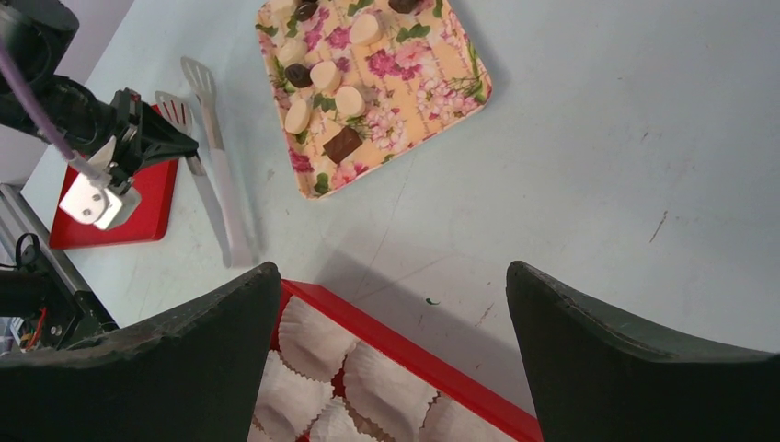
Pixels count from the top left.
- The chocolate — left of the gripper or not? Answer yes or no.
- Yes.
- The floral tray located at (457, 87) is on the left or the right of the end effector?
- Right.
